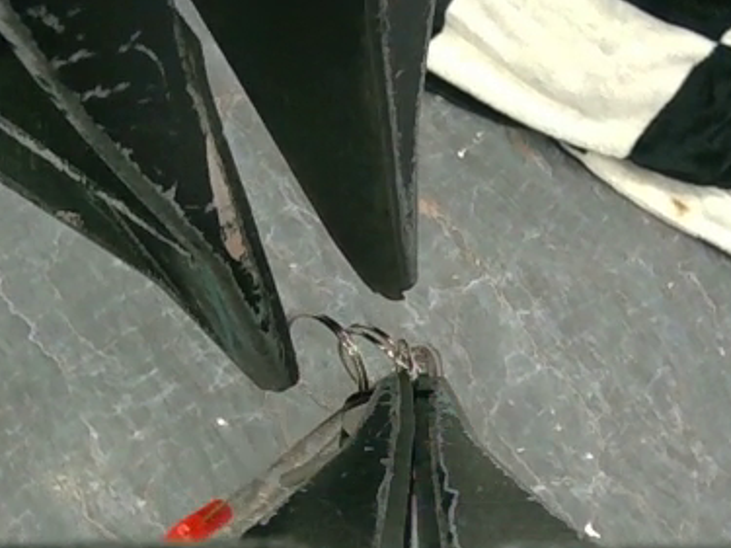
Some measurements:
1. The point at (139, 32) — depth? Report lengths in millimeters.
94 millimeters
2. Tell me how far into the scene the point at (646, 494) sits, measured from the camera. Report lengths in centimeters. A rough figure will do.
51 centimeters
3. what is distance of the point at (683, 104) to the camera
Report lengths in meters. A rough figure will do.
0.56 meters
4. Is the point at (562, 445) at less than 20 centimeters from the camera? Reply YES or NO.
NO
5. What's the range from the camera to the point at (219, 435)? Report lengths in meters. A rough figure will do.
0.46 meters
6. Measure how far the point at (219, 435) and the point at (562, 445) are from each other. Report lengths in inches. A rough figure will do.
8 inches
